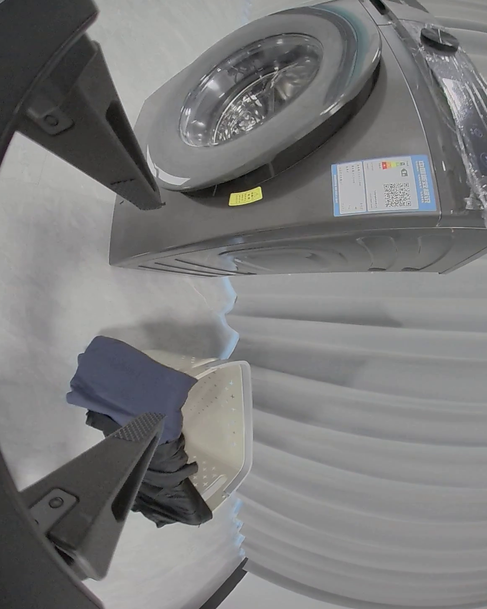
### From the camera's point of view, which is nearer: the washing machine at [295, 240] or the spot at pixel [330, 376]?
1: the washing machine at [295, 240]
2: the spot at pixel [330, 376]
1

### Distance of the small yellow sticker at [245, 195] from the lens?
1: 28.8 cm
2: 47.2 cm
1

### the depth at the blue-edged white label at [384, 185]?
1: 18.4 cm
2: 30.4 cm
1

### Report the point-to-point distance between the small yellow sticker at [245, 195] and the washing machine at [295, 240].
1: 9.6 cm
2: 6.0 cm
1

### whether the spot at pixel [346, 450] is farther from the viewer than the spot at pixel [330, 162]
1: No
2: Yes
2

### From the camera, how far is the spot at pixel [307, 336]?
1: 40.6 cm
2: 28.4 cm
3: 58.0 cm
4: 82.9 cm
4

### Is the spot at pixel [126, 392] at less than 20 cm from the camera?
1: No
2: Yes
1

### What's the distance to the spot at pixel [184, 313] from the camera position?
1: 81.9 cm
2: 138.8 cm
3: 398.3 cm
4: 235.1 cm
1

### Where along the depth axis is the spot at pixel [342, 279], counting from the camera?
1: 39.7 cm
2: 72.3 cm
2

